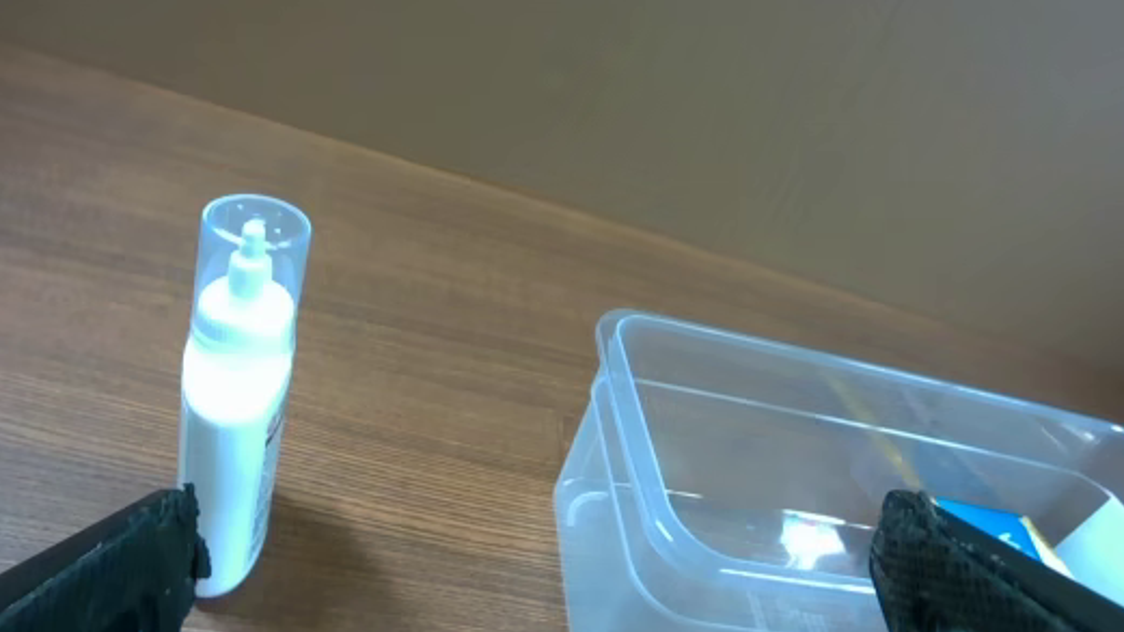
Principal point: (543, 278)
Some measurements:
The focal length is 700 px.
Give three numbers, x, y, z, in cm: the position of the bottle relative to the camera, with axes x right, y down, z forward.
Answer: [-8.2, -1.2, 19.8]
